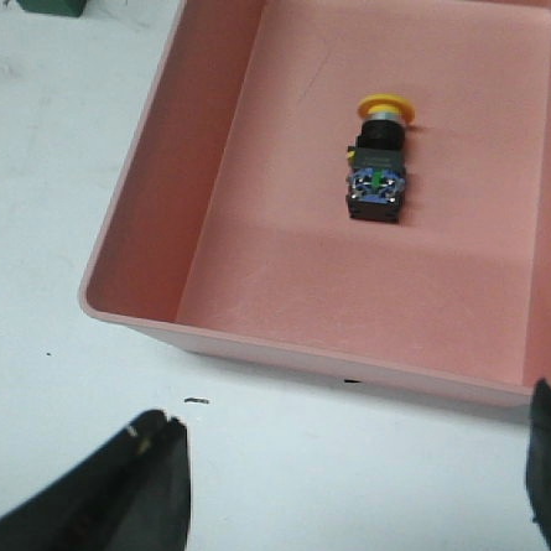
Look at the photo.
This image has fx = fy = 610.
[INFO] the pink bin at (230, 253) along-axis distance ahead of gripper (cm): 28
[INFO] the pink bin side relative to gripper (left/right): left
